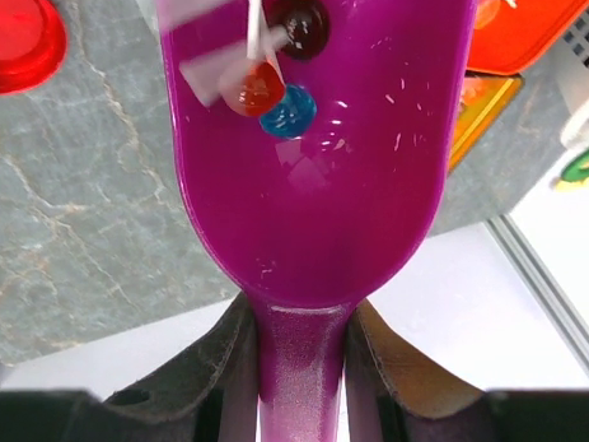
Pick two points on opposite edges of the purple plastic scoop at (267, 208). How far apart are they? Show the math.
Real size ≈ 5.4 cm
Endpoints: (182, 193), (424, 236)
Size in pixels = √((424 - 182)² + (236 - 193)²) = 246 px
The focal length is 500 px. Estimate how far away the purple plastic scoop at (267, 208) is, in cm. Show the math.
Depth = focal length × real size / size in pixels = 500 × 5.4 / 246 = 11.0 cm
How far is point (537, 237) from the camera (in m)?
0.75
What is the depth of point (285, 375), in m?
0.12
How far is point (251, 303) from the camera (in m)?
0.12
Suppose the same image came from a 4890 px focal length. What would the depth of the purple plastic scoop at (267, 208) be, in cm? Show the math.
Depth = focal length × real size / size in pixels = 4890 × 5.4 / 246 = 107.3 cm
